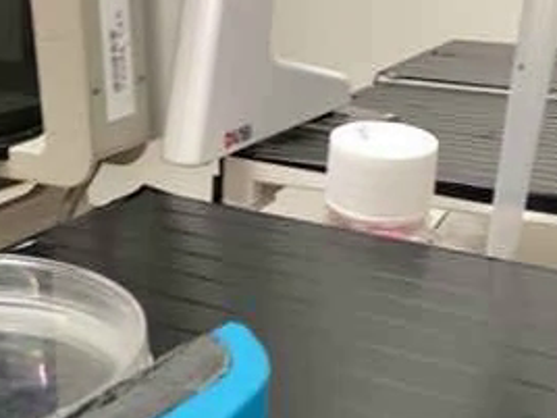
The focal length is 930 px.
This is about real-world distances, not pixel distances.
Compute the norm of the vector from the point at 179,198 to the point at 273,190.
6.6 cm
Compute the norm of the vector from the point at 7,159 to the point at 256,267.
13.0 cm
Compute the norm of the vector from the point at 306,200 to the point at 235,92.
5.3 cm
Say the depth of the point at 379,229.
32.8 cm
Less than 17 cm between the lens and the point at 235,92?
no
